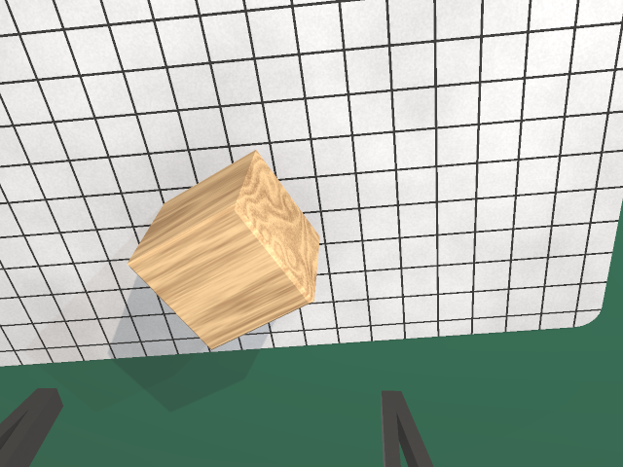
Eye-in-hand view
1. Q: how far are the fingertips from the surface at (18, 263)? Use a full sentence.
The straight-line distance between the gripper tips and the surface at (18, 263) is 14.2 centimeters.
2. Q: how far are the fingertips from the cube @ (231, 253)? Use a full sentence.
The straight-line distance between the gripper tips and the cube @ (231, 253) is 5.7 centimeters.
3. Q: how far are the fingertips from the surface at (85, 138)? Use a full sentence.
The straight-line distance between the gripper tips and the surface at (85, 138) is 11.5 centimeters.
